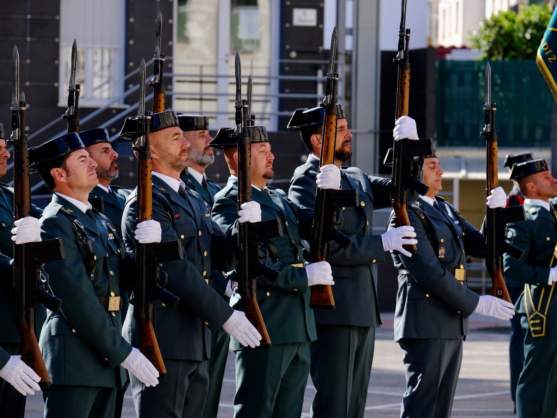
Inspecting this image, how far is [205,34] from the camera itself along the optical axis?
31560 millimetres

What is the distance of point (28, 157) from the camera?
962 centimetres

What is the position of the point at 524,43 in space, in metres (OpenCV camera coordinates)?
(6.36, -4.28, 51.83)

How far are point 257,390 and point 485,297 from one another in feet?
6.53

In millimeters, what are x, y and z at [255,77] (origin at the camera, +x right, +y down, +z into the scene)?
(-358, -2051, 31281)

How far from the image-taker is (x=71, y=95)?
38.9 ft

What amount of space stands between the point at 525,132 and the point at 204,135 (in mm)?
24198

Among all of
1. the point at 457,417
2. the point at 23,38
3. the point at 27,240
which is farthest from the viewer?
the point at 23,38

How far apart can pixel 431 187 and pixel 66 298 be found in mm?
4267

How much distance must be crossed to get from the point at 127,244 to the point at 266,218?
3.98 feet

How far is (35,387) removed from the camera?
8615 millimetres

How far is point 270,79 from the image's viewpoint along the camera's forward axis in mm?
31297

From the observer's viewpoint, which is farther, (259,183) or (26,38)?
(26,38)

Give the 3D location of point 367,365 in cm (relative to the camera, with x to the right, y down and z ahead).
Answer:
(54, 95, 1218)

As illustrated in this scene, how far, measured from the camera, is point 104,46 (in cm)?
2978

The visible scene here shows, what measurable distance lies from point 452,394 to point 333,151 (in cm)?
199

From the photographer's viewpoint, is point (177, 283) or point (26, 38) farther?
point (26, 38)

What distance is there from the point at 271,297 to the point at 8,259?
6.88 ft

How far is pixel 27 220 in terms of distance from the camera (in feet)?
28.8

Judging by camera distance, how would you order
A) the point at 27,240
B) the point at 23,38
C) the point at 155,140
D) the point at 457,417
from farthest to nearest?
the point at 23,38 > the point at 457,417 > the point at 155,140 > the point at 27,240

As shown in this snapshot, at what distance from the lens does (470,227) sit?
13401 mm

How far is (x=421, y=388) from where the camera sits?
39.8 ft

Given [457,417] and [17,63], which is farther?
[457,417]
